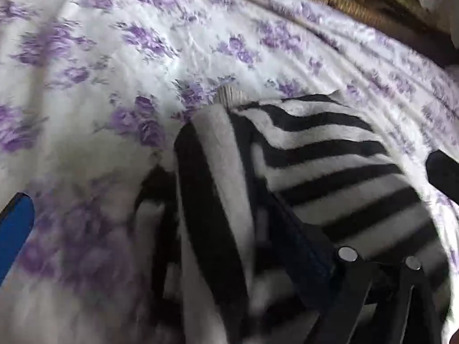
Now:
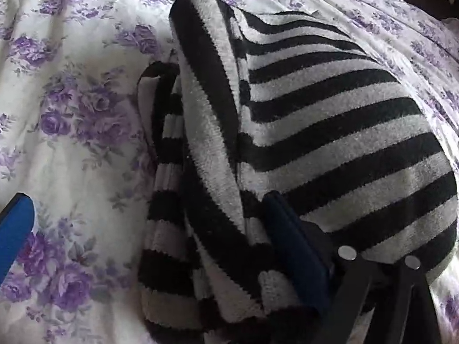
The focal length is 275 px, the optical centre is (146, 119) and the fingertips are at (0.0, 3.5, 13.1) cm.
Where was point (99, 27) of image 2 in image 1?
[89, 99]
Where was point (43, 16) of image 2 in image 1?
[22, 67]
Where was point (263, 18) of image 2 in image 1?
[286, 107]
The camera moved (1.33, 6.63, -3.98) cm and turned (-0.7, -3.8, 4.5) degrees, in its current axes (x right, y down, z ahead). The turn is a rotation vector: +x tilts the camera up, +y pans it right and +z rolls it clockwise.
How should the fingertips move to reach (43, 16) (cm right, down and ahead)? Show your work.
In image 1: (22, 67)
Lens distortion: too large to triangulate
Estimated depth ≈ 24.9 cm
Right of the camera ≈ -10.4 cm
Down from the camera ≈ -10.3 cm
Offset = (right, down, depth) - fingertips = (-10.4, -10.3, 24.9) - (0.0, 3.5, 13.1) = (-10.4, -13.8, 11.8) cm
Would the fingertips close on that exact spot? no
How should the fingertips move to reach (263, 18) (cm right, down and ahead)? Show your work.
In image 1: (286, 107)
Lens distortion: too large to triangulate
Estimated depth ≈ 20.8 cm
Right of the camera ≈ 9.9 cm
Down from the camera ≈ -8.6 cm
Offset = (right, down, depth) - fingertips = (9.9, -8.6, 20.8) - (0.0, 3.5, 13.1) = (9.9, -12.1, 7.7) cm
Would the fingertips close on that exact spot? no
